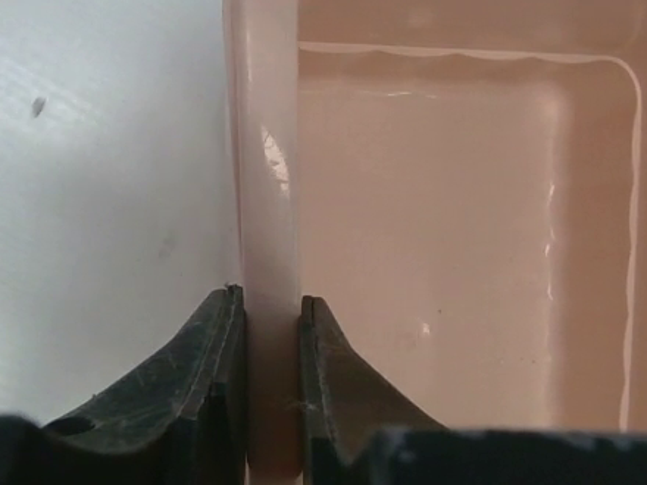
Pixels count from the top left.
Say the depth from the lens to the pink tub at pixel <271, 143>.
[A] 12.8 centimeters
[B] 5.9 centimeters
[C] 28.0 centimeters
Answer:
[A] 12.8 centimeters
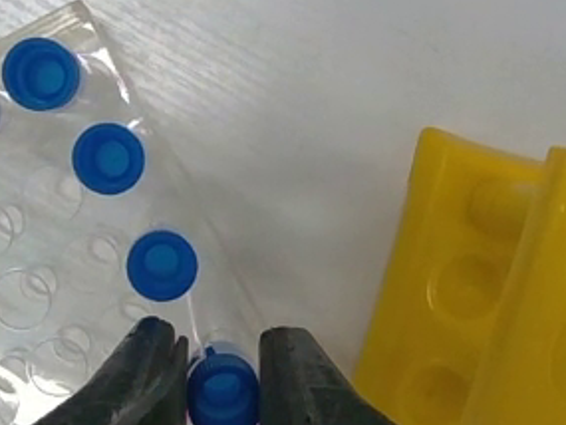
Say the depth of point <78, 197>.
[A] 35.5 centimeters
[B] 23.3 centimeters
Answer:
[B] 23.3 centimeters
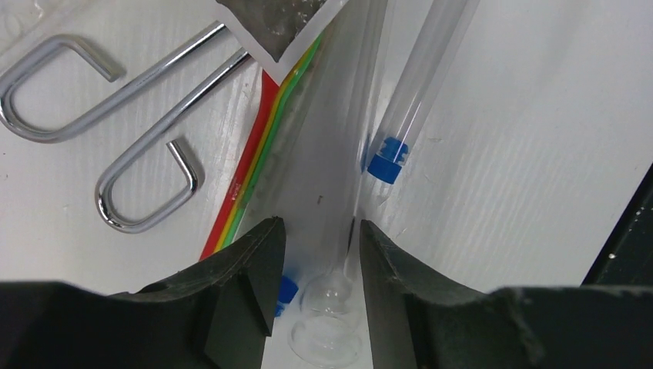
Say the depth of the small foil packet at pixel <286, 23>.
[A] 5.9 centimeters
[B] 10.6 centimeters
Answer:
[B] 10.6 centimeters
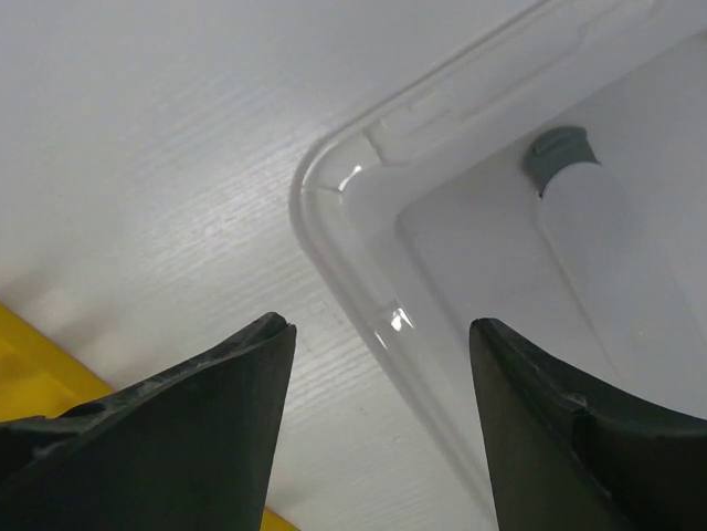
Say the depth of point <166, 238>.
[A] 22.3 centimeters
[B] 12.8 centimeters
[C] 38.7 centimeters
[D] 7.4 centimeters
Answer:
[A] 22.3 centimeters
